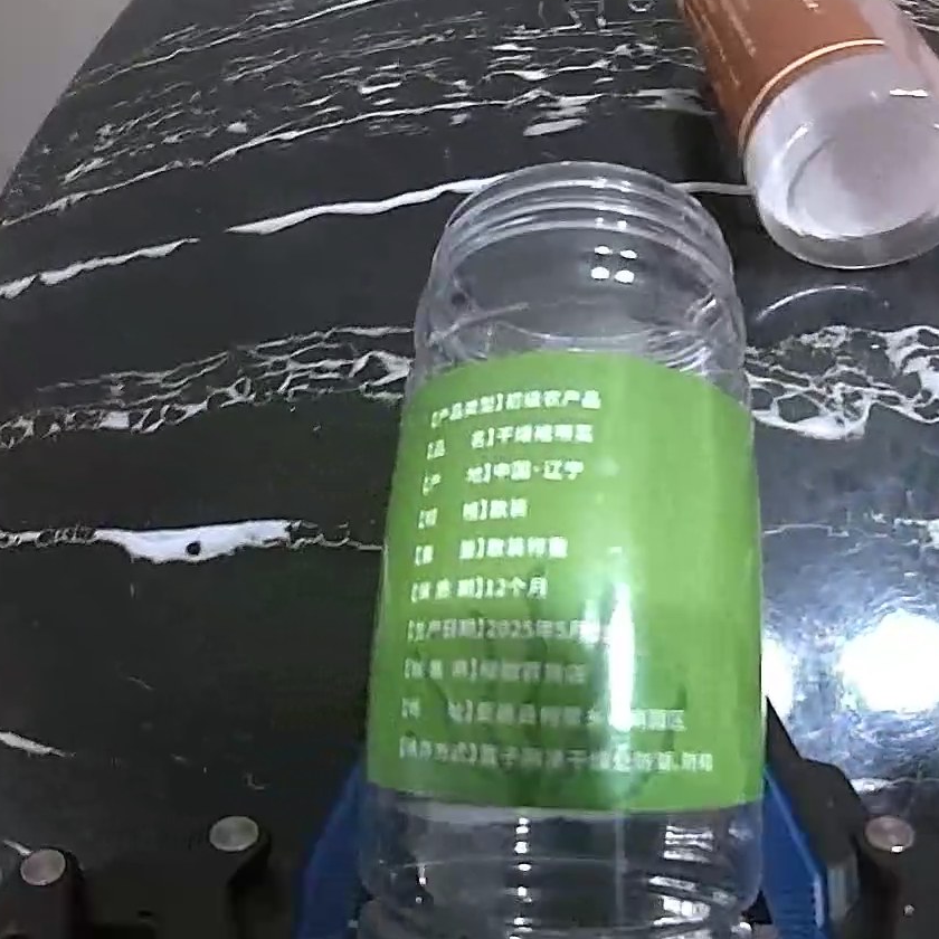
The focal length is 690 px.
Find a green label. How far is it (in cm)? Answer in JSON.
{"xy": [574, 565], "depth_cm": 8.0}
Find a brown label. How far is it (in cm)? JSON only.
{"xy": [766, 15], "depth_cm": 12.8}
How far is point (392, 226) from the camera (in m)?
0.176
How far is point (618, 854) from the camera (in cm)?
7.2
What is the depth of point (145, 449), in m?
0.158
